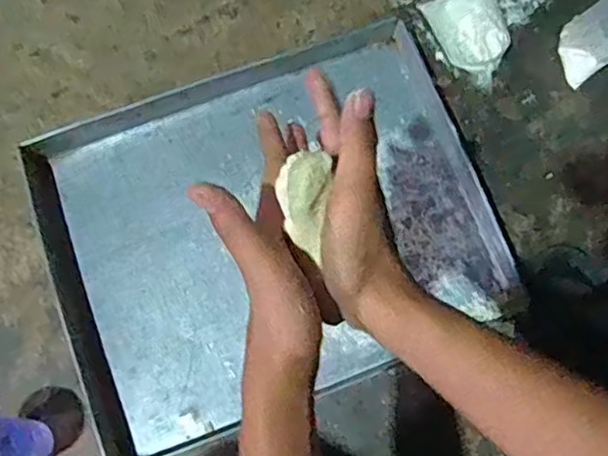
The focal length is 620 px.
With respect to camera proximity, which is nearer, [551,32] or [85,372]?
[85,372]

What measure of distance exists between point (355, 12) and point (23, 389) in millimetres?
655

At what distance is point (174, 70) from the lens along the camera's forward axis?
868 mm

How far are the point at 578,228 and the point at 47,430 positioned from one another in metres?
0.689

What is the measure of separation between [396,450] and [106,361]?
1.198ft

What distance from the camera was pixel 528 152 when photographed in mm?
806

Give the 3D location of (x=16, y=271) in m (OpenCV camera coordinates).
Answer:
(-0.356, 0.054, 0.796)

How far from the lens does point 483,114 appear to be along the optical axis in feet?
2.674

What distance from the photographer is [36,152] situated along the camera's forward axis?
2.623 ft

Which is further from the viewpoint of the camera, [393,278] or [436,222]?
[436,222]

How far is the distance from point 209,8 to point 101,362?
1.646 feet

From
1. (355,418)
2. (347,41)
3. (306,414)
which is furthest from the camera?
(347,41)

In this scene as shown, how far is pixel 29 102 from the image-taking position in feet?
2.816

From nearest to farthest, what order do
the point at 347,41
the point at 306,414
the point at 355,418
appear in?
the point at 306,414 → the point at 355,418 → the point at 347,41

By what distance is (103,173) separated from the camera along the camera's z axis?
2.673ft

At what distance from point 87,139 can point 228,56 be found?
0.221m

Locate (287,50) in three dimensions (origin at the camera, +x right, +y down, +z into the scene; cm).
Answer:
(-2.1, -24.2, 84.5)

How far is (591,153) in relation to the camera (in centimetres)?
79.6

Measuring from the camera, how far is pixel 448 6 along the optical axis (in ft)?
2.648

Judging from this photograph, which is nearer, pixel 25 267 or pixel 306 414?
pixel 306 414

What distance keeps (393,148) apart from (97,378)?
465 mm

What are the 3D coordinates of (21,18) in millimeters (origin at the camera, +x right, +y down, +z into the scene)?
(-390, -290, 889)

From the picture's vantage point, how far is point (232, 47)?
0.872 metres
